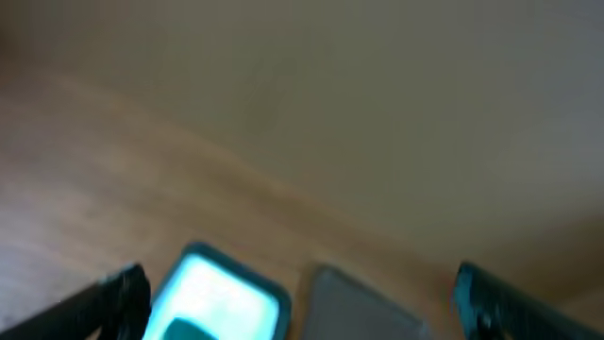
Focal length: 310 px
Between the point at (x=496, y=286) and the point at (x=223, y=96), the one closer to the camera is the point at (x=496, y=286).
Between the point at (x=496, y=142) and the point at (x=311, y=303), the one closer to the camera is the point at (x=311, y=303).
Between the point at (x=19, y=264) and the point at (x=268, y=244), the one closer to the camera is the point at (x=19, y=264).
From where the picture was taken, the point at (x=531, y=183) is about 67.8 centimeters away.
